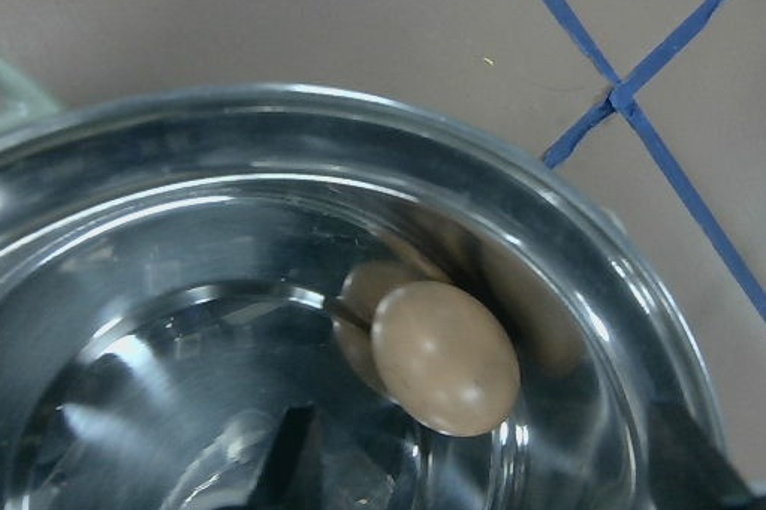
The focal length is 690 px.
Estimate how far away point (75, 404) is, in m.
0.215
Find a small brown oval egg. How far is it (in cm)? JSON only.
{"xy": [446, 361], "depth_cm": 21.9}
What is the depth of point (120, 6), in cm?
25.4
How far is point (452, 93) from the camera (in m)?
0.302
